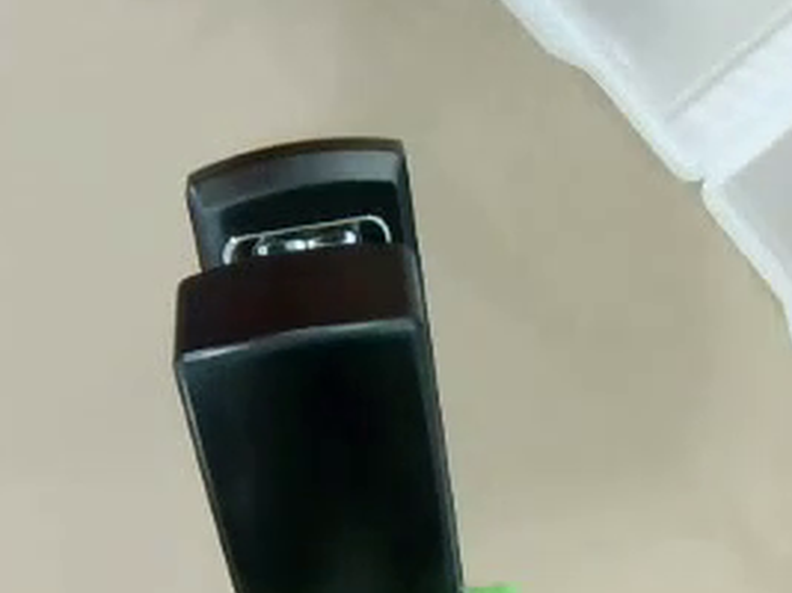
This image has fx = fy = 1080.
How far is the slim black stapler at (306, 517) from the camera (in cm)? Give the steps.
Actual size: about 2.6 cm
Edge pixels: (218, 530), (453, 496)
Size in the image = sqrt((453 - 218)^2 + (530 - 496)^2) = 237 px
Distance = focal length * actual size / size in the image = 1080 * 2.6 / 237 = 11.8 cm
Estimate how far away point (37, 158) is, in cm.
47.9
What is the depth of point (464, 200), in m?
0.459
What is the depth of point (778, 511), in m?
0.483
